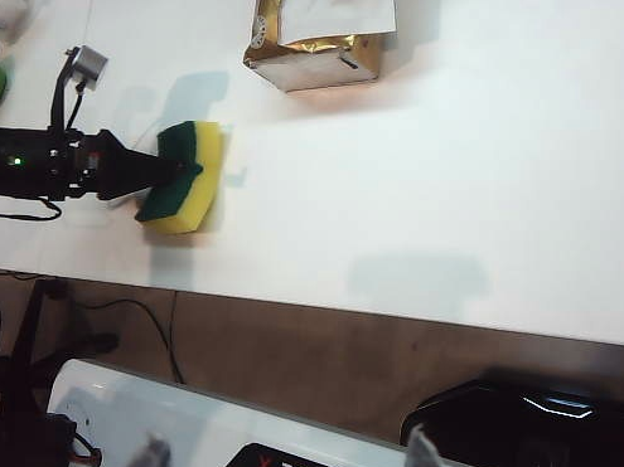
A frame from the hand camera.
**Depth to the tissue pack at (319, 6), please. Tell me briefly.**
406 mm from the camera.

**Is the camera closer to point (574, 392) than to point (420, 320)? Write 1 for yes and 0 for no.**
0

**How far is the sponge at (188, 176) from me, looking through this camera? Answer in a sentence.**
It's 526 mm away.

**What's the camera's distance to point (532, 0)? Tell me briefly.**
Approximately 366 mm.

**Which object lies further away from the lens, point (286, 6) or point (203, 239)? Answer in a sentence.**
Point (203, 239) is the more distant one.

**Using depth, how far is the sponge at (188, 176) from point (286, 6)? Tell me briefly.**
About 183 mm, straight-line.

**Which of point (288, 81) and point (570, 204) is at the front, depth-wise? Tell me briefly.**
Should be point (570, 204).

